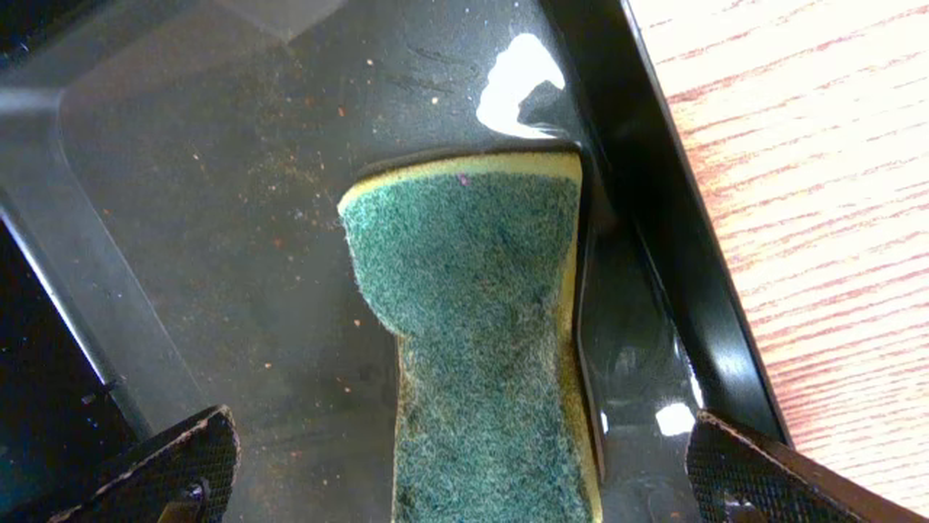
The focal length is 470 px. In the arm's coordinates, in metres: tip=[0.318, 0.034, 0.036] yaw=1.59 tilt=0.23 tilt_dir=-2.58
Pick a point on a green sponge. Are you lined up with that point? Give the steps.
Green sponge: pixel (486, 334)
Going straight down, the gripper lands at: (467, 394)
Error right in the picture ≈ 0.004 m
Error up in the picture ≈ 0.015 m
Picture right, in the arm's axes = (cos(yaw), sin(yaw)) = (cos(1.59), sin(1.59)) = (-0.019, 1.000)
Picture up, in the arm's axes = (-sin(yaw), cos(yaw)) = (-1.000, -0.019)
Move = error right × picture right + error up × picture up = 0.004 × (-0.019, 1.000) + 0.015 × (-1.000, -0.019) = (-0.015, 0.004) m
Target = tip + move = (0.318, 0.034) + (-0.015, 0.004) = (0.303, 0.038) m
Distance to move = √((-0.015)² + 0.004²) = 0.016 m
Lined up (within 0.02 m)? 0.016 < 0.02, so yes
